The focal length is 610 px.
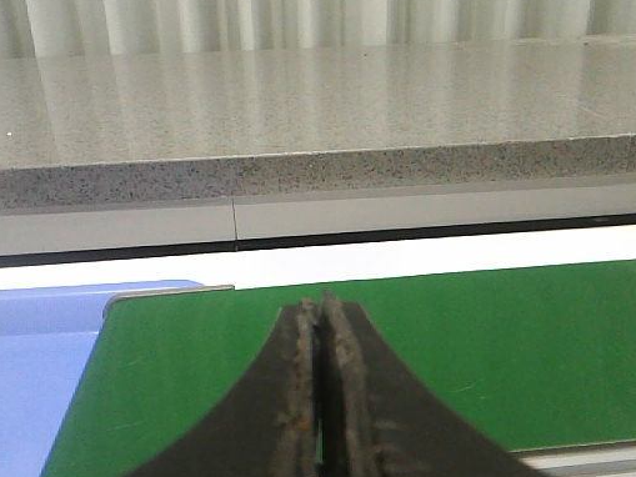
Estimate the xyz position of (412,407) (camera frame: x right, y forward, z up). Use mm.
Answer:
(12, 81, -22)

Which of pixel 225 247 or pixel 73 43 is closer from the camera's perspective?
pixel 225 247

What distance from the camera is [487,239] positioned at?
1.838 feet

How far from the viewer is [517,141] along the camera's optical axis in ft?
1.809

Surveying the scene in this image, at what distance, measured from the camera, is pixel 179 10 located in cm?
98.5

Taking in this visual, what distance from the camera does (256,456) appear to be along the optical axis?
0.227 feet

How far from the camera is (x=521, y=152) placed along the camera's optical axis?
0.557 meters

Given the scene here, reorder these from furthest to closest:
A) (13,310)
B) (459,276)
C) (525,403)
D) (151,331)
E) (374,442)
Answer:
1. (13,310)
2. (459,276)
3. (151,331)
4. (525,403)
5. (374,442)

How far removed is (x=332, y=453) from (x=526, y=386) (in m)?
0.227

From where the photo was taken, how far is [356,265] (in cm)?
53.0

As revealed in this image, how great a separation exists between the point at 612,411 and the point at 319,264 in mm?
291

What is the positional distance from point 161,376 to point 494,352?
0.171m

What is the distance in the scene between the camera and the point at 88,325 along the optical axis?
457mm

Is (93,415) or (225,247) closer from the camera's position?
(93,415)

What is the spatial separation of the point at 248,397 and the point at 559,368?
0.862ft

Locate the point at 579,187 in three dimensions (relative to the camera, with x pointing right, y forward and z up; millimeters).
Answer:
(248, 583, 48)

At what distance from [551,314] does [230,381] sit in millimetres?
183

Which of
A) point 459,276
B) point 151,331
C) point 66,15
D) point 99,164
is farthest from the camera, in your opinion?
point 66,15

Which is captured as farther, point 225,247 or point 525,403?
point 225,247

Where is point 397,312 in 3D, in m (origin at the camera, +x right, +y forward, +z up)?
(0.046, 0.358, -0.043)

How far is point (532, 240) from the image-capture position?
554 mm

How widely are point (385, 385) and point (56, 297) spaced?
414 millimetres

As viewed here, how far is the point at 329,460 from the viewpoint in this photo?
10.0 cm
